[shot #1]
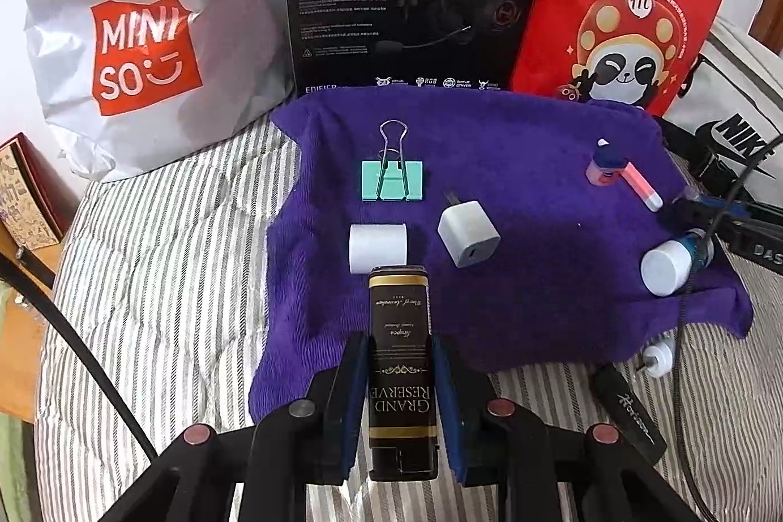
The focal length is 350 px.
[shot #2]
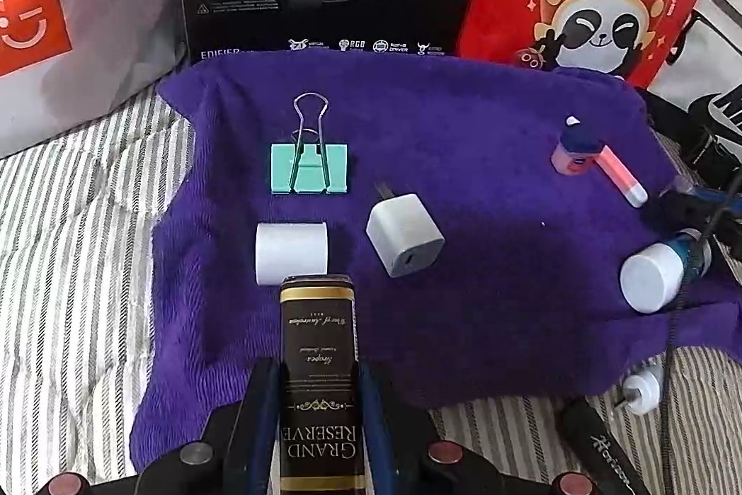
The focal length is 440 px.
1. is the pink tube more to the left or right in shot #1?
right
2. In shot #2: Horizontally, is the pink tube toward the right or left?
right
